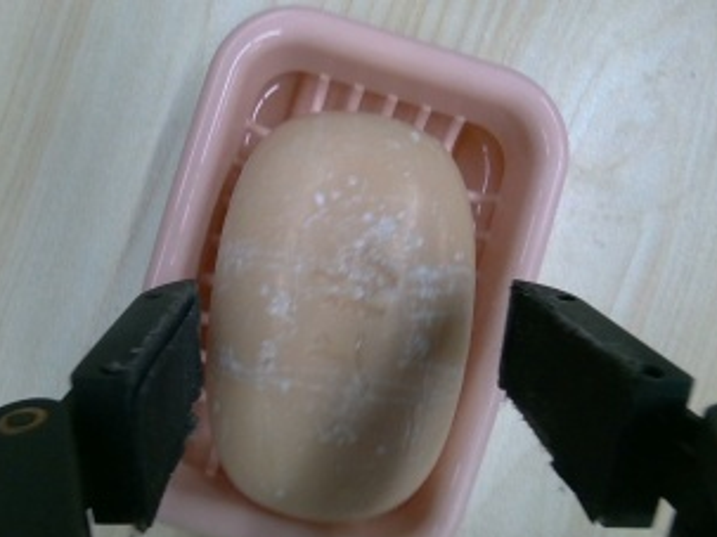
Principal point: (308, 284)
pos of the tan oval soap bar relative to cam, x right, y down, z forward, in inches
(0.3, 0.1, 4.1)

